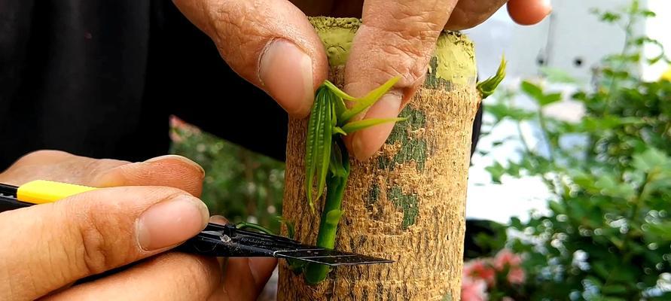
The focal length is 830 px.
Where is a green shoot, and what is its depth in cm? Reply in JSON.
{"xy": [333, 158], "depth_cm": 16.6}
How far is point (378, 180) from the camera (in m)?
0.173
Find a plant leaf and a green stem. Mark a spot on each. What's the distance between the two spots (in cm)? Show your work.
Plant leaf: pixel (315, 140), depth ≈ 16.0 cm
Green stem: pixel (329, 219), depth ≈ 16.8 cm
Gap in the image plane ≈ 1.6 cm
Depth gap = 16.8 - 16.0 = 0.8 cm
Distance = √(gap in the image plane² + depth gap²) = √(1.6² + 0.8²) = 1.8 cm
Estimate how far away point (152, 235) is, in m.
0.163
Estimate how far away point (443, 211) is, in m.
0.177
